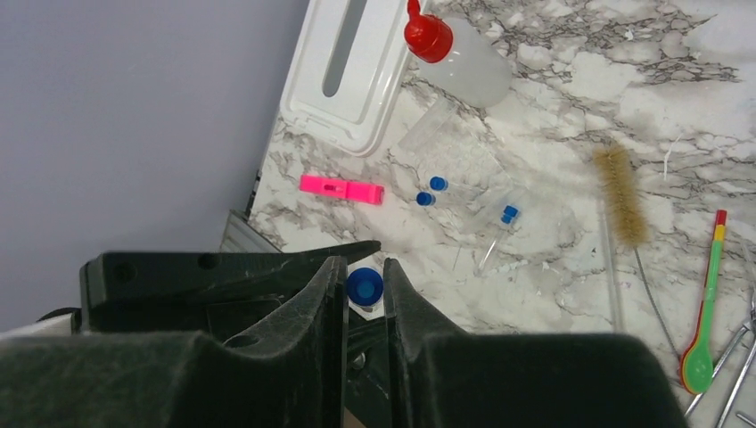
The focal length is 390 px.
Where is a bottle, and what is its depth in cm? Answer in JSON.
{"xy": [463, 66], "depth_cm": 33.8}
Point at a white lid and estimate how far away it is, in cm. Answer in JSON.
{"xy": [342, 118], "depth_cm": 53.6}
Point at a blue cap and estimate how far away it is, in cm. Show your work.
Position in the image: (363, 281)
Edges: (365, 267), (365, 306)
Span in pixels = 306 - 267 = 39 px
Actual span ≈ 1.3 cm
Distance = focal length * actual span / span in pixels = 390 * 1.3 / 39 = 13.0 cm
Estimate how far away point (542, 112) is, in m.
0.39
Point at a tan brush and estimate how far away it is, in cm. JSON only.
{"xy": [628, 223], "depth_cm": 32.6}
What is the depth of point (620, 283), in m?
0.34
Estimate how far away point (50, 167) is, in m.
0.50
